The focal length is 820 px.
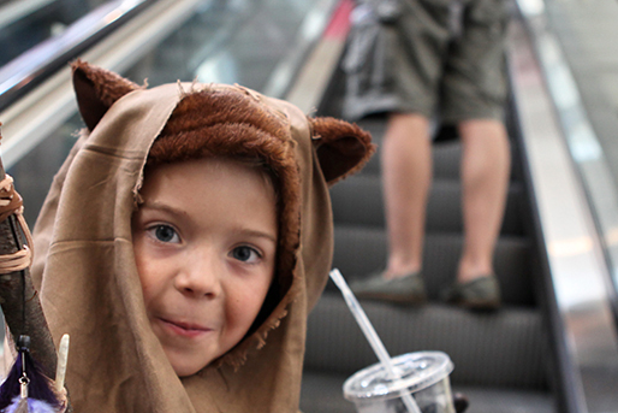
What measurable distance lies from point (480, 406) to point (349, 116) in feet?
3.20

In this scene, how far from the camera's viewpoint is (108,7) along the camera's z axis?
235 centimetres

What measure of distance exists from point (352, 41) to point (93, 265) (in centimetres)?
171

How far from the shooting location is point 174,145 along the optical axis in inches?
37.9

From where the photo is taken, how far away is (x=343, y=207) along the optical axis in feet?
10.6

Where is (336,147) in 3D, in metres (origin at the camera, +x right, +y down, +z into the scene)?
(0.04, -0.08, 1.14)

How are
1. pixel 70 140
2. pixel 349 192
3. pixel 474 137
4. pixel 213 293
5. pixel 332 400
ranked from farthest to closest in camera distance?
1. pixel 349 192
2. pixel 474 137
3. pixel 332 400
4. pixel 70 140
5. pixel 213 293

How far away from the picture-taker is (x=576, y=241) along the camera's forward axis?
2582 mm

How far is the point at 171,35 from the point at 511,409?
1.61 meters

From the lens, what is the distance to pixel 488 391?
2207mm

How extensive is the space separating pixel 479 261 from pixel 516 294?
347 millimetres

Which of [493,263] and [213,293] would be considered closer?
[213,293]

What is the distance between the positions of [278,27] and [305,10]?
2.21 feet

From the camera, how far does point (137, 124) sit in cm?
95

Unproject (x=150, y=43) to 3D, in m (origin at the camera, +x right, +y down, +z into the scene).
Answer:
(-0.46, -0.47, 2.43)

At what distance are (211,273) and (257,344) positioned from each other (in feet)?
0.42

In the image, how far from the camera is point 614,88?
3457mm

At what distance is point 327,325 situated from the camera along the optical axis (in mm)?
2371

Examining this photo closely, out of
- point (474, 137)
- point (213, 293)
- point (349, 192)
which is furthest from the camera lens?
point (349, 192)

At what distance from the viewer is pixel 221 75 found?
350cm

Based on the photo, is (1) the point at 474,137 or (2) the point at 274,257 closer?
(2) the point at 274,257

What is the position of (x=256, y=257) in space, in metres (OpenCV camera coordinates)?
(-0.07, 0.06, 1.02)

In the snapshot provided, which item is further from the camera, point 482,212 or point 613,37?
point 613,37
